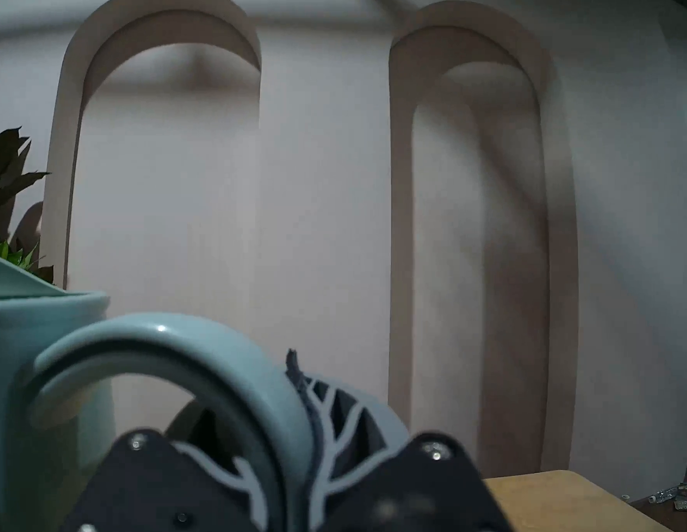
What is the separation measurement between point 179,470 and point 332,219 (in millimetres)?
1319

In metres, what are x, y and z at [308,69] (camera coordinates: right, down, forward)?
(-0.123, -0.753, 1.392)

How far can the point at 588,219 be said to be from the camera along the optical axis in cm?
158.0

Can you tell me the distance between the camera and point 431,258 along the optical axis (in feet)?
5.393

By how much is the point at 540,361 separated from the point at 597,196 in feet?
2.481

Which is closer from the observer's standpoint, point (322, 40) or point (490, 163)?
point (322, 40)

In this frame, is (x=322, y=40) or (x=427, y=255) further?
(x=427, y=255)

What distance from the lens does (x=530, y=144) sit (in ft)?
5.821

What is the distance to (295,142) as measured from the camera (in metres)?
1.362

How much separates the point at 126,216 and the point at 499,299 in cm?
162.2

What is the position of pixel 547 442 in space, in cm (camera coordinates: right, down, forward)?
(91.8, 78.1, 164.1)

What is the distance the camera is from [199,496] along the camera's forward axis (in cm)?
6.1

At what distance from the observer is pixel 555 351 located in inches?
65.55

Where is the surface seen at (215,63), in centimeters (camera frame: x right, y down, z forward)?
(-53.9, -88.4, 151.6)

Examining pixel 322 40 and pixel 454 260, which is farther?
pixel 454 260

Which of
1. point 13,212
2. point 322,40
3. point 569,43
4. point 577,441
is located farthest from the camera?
point 569,43

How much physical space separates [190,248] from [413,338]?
99.4cm

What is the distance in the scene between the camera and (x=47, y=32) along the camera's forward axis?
1.197 meters

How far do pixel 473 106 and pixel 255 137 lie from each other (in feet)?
3.294

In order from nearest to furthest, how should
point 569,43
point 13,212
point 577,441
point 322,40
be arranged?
1. point 13,212
2. point 322,40
3. point 577,441
4. point 569,43

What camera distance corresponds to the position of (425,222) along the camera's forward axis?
1649 millimetres

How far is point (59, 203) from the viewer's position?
1271 mm

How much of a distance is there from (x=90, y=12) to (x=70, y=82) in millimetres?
303
